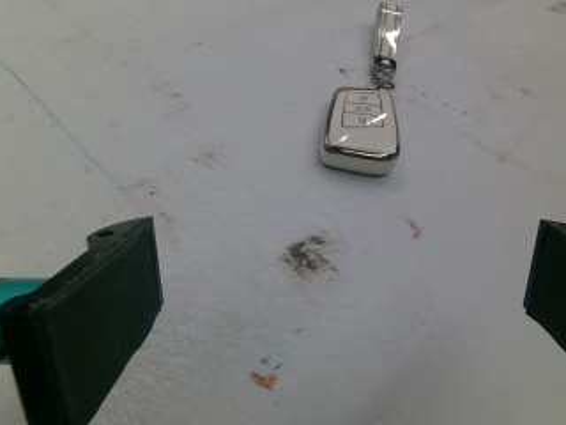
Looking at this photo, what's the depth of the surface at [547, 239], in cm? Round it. Approximately 9 centimeters.
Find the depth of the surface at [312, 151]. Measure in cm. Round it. The surface at [312, 151] sits about 21 centimeters away.
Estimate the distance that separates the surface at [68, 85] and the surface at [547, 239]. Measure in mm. Close to 237 millimeters.
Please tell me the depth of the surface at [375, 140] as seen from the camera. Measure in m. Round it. 0.20 meters from the camera.
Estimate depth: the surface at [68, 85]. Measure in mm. Depth: 219 millimeters.
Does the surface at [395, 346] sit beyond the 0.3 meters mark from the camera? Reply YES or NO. NO.
